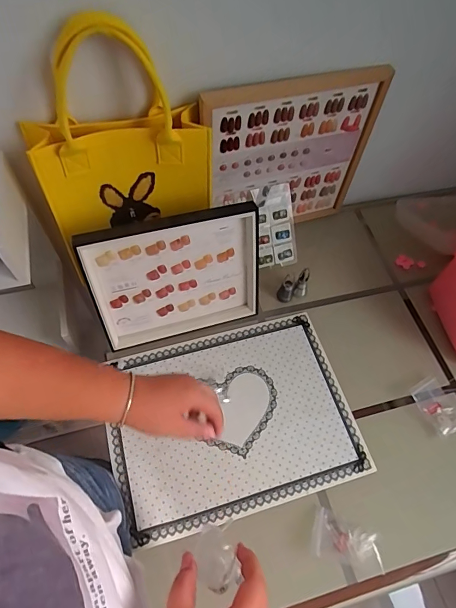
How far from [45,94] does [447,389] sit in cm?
77.8

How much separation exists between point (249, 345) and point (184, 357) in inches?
4.69

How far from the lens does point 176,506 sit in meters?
0.580

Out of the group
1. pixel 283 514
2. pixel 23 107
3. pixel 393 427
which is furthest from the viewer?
pixel 393 427

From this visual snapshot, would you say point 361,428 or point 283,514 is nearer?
point 283,514

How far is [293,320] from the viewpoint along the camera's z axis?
74.1 cm

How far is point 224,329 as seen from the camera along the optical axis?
0.735m

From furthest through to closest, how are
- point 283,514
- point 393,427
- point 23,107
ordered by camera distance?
point 393,427 → point 283,514 → point 23,107

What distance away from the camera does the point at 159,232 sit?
0.584 meters

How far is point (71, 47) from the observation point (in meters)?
0.452

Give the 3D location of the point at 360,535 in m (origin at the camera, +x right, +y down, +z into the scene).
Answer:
(0.191, 0.334, 0.565)

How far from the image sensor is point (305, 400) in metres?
0.669

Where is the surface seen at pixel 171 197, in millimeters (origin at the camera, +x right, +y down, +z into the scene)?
(-95, -176, 651)

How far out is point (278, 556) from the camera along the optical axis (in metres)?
0.549

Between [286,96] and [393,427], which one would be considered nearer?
[286,96]

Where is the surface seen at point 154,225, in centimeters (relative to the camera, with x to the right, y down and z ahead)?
(-10.4, -11.2, 55.7)

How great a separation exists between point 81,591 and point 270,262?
24.42 inches

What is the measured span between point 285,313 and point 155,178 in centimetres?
34.6

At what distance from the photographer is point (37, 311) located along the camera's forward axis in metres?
0.879

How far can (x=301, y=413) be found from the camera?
65.8 cm

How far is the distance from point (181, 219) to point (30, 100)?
0.246 m

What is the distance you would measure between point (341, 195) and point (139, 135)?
0.471 metres

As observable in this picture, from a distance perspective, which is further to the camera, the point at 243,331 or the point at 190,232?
the point at 243,331
